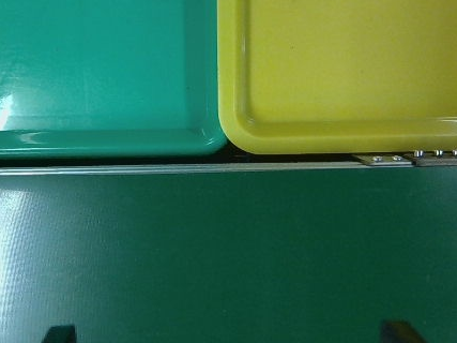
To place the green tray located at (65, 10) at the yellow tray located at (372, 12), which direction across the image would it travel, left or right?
right
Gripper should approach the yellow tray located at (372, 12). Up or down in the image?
up
